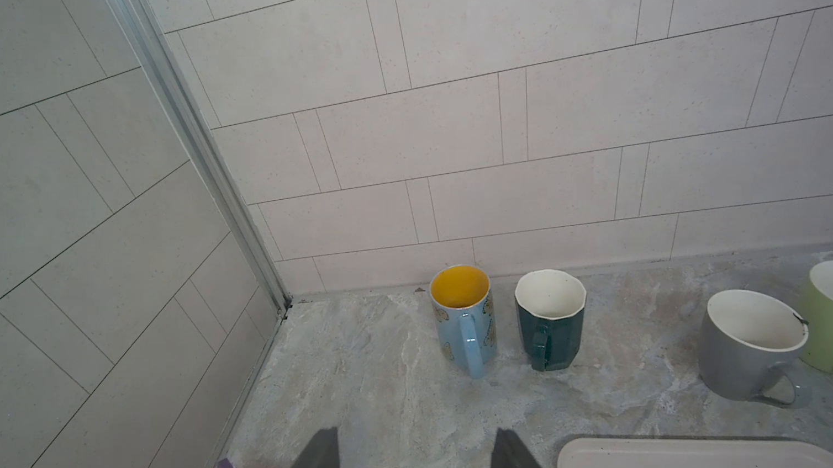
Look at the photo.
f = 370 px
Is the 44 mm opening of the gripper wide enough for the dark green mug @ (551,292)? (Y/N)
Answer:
N.
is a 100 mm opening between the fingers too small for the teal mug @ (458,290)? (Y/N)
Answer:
N.
